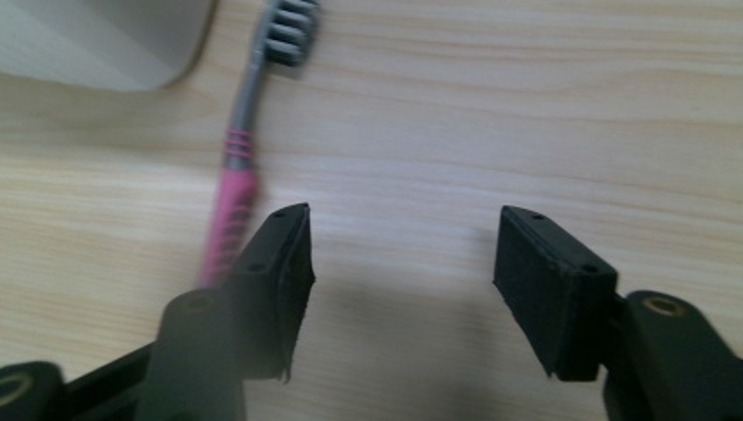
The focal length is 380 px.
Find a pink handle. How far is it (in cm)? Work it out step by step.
Pixel: (239, 179)
Endpoints: (212, 225), (245, 232)
Apparent span = √((245 − 212)² + (232 − 225)²) = 34 px
Physical span ≈ 1.1 cm
Depth = focal length × physical span / apparent span = 380 × 1.1 / 34 = 12.3 cm
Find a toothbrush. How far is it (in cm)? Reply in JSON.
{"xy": [288, 25], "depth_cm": 13.1}
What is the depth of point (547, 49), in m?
0.128
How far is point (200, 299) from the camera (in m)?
0.067
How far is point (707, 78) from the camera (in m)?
0.120
